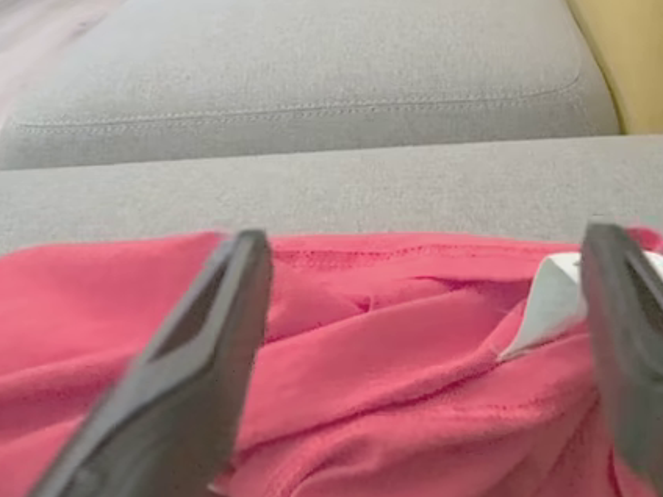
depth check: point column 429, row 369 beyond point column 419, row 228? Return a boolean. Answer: False
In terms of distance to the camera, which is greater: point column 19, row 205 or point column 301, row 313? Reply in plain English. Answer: That's point column 19, row 205.
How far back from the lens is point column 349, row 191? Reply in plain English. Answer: Its depth is about 17in.
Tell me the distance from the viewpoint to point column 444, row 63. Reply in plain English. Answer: It's roughly 26in from the lens.
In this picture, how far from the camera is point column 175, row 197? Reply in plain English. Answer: It's 18in away.
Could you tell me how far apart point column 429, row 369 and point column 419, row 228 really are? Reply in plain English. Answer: Around 7in, point to point.
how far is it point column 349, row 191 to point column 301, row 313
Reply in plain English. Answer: Roughly 8in in a straight line.
